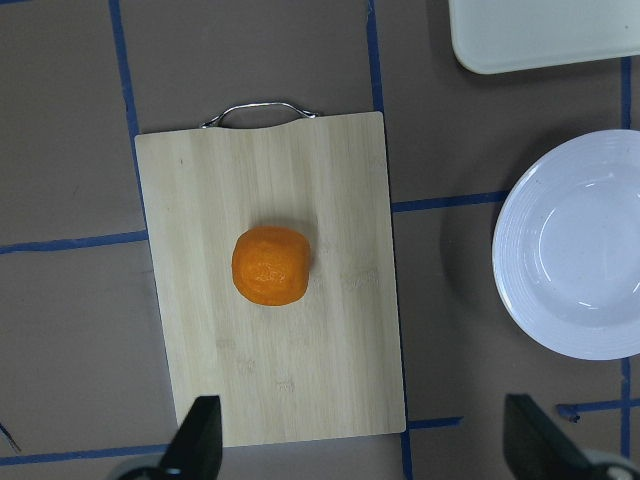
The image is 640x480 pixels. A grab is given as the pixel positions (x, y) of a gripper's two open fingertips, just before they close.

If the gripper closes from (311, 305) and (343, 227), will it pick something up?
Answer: No

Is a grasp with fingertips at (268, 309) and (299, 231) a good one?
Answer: Yes

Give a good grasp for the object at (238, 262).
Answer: [[223, 263], [320, 267]]

